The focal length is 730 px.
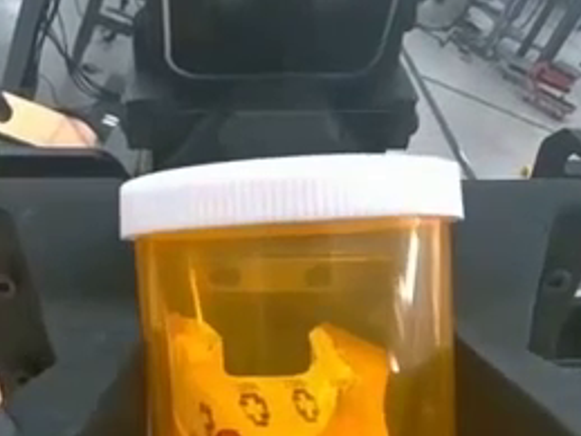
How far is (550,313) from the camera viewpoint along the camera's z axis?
13.9 centimetres

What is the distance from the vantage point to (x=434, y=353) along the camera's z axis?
3.53 inches

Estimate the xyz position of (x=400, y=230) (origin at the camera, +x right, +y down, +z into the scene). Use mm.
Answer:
(12, 1, 86)

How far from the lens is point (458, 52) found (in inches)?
221.80

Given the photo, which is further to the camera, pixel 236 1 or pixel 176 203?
pixel 236 1

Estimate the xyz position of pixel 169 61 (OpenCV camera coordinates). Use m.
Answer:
(-0.025, -0.032, 0.148)

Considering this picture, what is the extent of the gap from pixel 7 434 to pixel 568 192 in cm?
10.7

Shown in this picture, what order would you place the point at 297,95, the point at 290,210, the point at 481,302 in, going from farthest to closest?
1. the point at 297,95
2. the point at 481,302
3. the point at 290,210

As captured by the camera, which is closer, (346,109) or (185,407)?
(185,407)

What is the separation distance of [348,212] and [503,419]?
29 millimetres

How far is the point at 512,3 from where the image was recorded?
547.5 centimetres

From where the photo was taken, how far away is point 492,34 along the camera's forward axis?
18.084ft

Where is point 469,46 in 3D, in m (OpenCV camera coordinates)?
(1.318, -1.276, 5.627)

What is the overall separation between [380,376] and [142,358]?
3.1 cm

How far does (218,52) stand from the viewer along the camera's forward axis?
148 mm

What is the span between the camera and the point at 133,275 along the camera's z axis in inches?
4.74

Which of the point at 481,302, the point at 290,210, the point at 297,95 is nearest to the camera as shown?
the point at 290,210

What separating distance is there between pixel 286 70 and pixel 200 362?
84 millimetres

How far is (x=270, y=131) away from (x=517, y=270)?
0.06 metres

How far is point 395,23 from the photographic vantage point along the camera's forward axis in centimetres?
14.9

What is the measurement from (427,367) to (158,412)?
0.110 ft

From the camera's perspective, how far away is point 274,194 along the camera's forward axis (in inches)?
3.31

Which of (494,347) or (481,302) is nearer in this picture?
(494,347)
